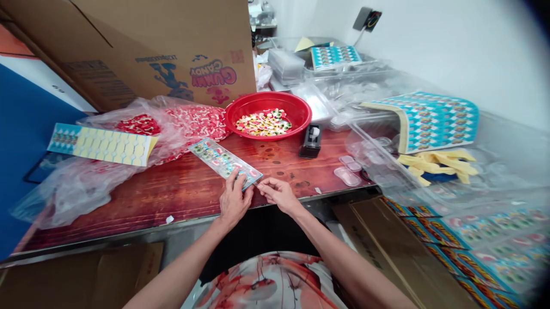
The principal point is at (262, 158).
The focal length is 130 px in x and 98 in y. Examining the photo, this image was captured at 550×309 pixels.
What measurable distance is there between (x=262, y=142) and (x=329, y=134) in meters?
0.27

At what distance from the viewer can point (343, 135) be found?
1.755 feet

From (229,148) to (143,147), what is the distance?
0.25 meters

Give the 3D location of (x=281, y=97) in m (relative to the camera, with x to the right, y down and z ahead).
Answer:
(0.069, -0.298, 0.495)

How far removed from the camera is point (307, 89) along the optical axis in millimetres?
604

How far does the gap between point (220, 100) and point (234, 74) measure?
145 millimetres

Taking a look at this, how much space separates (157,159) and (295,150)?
46.5 cm

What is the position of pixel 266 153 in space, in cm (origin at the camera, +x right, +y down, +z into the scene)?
(1.3, -2.1, 48.6)

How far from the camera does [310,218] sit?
11.12 inches

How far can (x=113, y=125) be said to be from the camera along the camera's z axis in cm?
50.7

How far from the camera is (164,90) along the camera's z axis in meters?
0.53

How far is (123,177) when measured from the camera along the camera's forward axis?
1.241ft

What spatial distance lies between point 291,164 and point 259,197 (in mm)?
178

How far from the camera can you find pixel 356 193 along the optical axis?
0.90 m

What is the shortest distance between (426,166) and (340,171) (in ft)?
0.73

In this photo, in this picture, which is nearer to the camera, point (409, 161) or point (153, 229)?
point (409, 161)

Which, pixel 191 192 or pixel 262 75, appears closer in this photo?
pixel 191 192

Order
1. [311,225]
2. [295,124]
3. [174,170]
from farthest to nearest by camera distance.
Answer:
1. [295,124]
2. [174,170]
3. [311,225]

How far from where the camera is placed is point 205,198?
396mm

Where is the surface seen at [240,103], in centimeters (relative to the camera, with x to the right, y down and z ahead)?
(-8.2, -26.9, 50.2)

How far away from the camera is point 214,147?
1.441ft

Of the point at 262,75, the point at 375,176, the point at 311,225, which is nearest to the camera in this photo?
the point at 311,225
